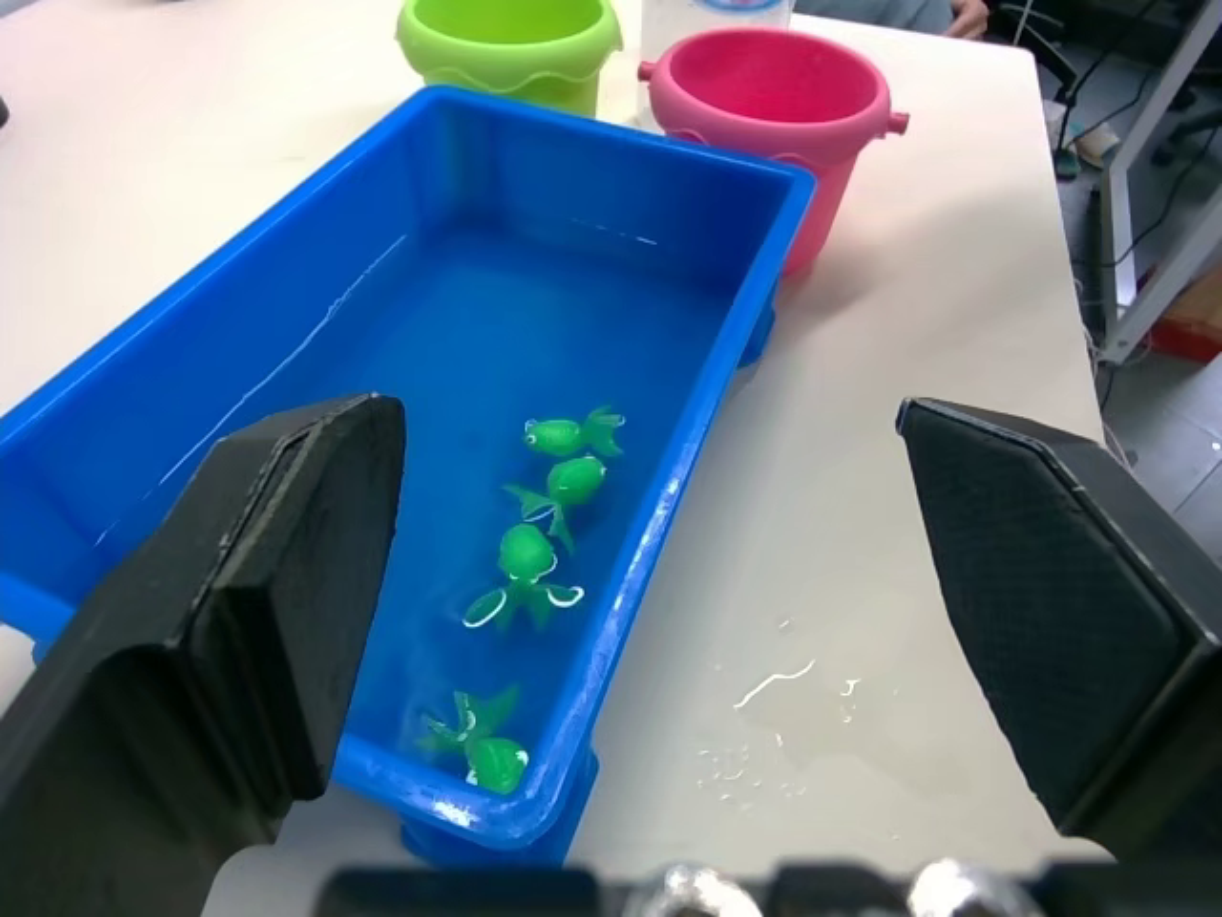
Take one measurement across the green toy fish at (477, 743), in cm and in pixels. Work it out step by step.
Actual size ≈ 2.4 cm
Endpoints: (425, 748), (510, 740)
Size in pixels = √((510 − 425)² + (748 − 740)²) = 85 px
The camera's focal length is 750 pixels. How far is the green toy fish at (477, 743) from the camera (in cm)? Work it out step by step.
Depth = focal length × actual size ÷ size in pixels = 750 × 2.4 ÷ 85 = 21.2 cm
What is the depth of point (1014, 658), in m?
0.07
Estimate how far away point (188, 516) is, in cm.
6.2
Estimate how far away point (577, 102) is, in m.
0.38
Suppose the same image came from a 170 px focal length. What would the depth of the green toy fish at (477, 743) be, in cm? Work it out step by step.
Depth = focal length × actual size ÷ size in pixels = 170 × 2.4 ÷ 85 = 4.8 cm
